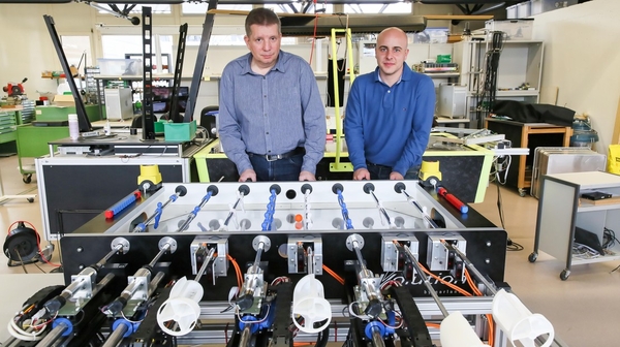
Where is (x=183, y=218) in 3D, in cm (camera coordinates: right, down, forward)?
(-49, 17, 166)

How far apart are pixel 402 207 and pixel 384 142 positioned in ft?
2.36

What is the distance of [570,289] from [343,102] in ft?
9.09

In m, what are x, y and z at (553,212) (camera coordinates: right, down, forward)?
(1.71, 0.27, 3.00)

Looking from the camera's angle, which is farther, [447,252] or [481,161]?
[481,161]

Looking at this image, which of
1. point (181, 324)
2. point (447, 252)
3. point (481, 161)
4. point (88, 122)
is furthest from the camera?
point (88, 122)

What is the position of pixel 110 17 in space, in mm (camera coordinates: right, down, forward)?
(-4170, -3265, 8883)

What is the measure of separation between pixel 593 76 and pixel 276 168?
14.1 feet

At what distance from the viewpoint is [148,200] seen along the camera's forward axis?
157cm

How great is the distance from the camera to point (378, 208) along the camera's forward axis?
5.25 ft

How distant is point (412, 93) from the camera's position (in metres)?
2.31

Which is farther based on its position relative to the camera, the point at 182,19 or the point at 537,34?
the point at 182,19

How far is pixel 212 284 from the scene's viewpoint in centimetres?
119

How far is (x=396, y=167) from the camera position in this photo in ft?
7.47

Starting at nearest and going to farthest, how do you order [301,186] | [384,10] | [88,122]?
[301,186]
[88,122]
[384,10]

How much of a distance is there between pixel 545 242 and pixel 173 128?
2791 millimetres

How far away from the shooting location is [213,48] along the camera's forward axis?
5.20 metres

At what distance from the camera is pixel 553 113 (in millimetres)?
4742

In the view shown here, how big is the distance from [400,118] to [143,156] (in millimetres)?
1878

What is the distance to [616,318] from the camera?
94.3 inches

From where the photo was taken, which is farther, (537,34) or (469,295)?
(537,34)

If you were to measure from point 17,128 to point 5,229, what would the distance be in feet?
5.63

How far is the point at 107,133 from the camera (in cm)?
352
